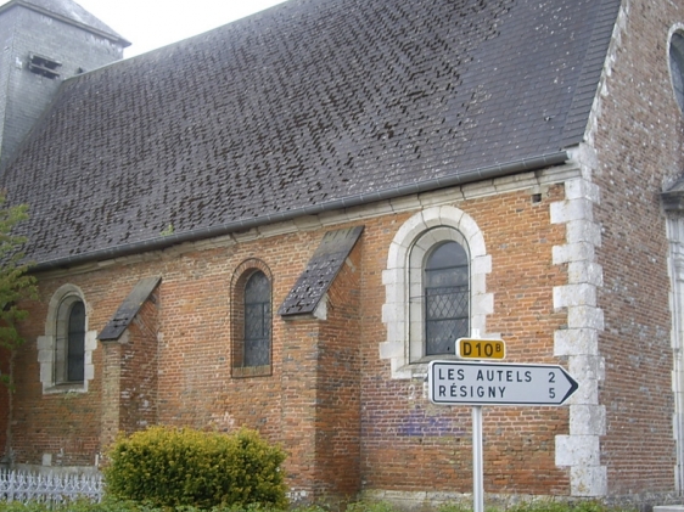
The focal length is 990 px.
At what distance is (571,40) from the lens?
1470 cm

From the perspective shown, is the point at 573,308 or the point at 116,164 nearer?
the point at 573,308

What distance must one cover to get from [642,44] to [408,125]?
3.79 m

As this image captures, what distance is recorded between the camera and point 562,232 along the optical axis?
43.3ft

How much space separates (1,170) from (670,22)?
16598mm

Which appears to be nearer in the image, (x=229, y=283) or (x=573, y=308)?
(x=573, y=308)

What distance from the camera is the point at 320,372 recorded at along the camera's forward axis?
47.2 ft

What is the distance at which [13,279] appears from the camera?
19082 millimetres

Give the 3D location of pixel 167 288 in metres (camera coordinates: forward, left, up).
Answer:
(18.04, 3.19, -0.60)

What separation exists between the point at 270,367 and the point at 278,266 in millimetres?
1665

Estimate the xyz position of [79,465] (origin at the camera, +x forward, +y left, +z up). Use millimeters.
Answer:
(18710, 4976, -3972)

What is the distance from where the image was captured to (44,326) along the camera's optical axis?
20.4 m

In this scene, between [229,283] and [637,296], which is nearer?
[637,296]

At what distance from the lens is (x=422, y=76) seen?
16.5 m

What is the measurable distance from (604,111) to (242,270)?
658 cm

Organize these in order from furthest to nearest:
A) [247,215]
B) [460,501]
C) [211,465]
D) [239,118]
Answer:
[239,118] > [247,215] > [460,501] > [211,465]

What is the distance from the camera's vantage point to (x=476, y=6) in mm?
16946

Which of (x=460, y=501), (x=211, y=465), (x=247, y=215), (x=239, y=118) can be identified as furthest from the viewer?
(x=239, y=118)

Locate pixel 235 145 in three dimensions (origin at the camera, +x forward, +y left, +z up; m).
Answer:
(18.86, 2.03, 2.11)

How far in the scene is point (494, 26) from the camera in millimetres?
16221

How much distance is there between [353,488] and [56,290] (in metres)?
8.69

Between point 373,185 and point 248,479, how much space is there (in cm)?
545

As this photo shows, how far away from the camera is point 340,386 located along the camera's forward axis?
48.1 feet
